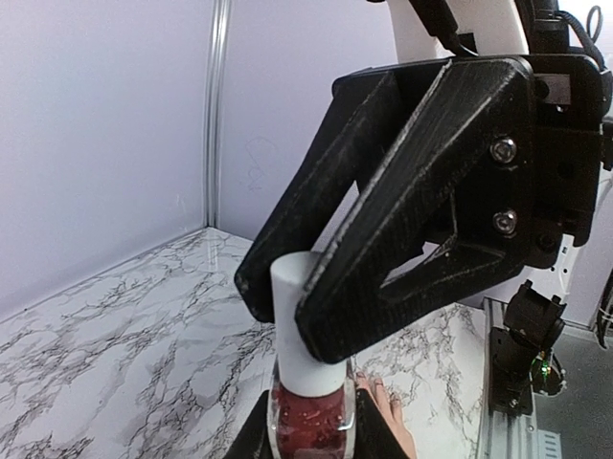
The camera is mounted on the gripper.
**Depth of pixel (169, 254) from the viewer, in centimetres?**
67.3 centimetres

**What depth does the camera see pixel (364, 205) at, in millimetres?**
61 millimetres

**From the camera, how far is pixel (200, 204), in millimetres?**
844 millimetres

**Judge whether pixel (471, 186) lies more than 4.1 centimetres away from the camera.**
Yes

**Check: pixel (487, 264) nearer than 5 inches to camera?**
Yes

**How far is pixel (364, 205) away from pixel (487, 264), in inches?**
1.8 inches

